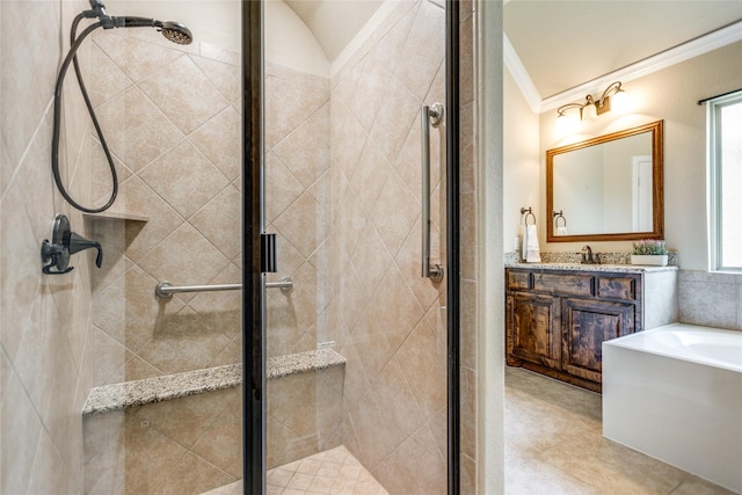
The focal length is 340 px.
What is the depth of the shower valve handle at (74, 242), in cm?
84.1
